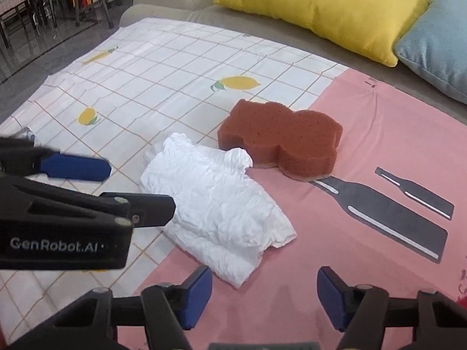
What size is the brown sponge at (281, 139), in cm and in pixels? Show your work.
Physical size ≈ 12.0 cm
Endpoints: (220, 125), (336, 152)
Size in the image = √((336 − 220)² + (152 − 125)²) = 119 px
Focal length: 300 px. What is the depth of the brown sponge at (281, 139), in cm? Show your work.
Distance = focal length × physical size / size in the image = 300 × 12.0 / 119 = 30.3 cm
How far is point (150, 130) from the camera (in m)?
0.339
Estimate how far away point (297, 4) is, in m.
0.466
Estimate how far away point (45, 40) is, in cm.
178.7
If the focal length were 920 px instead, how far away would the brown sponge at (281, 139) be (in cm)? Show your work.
Distance = focal length × physical size / size in the image = 920 × 12.0 / 119 = 92.8 cm
